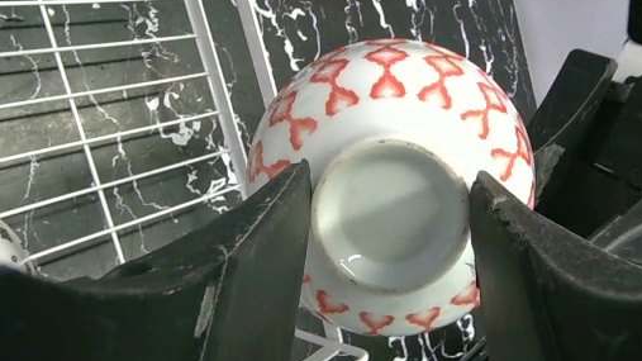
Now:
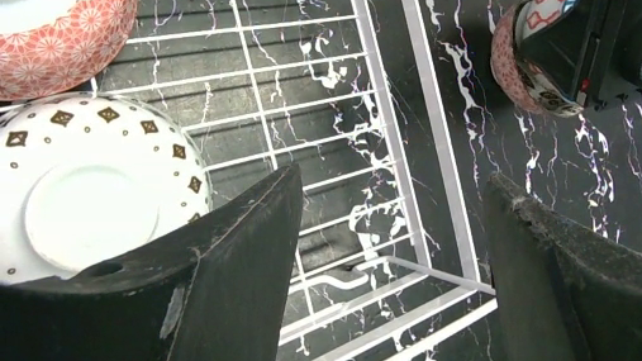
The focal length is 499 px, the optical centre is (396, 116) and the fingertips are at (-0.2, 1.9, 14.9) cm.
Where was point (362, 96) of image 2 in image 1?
[218, 155]
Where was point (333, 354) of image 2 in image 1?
out of view
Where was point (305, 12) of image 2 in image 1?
[151, 65]
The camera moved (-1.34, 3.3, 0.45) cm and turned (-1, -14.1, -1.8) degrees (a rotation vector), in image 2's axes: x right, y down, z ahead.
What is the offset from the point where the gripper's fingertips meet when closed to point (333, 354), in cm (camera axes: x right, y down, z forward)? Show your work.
Match in image 1: out of view, so can't triangulate
Depth by eye ≈ 25.7 cm
Right of the camera ≈ -3.3 cm
Down from the camera ≈ 12.4 cm
From the fingertips = (right, down, depth) - fingertips = (-3.3, 12.4, 25.7) - (-0.2, 1.9, 14.9) = (-3.1, 10.5, 10.8) cm
Between the fingers? no
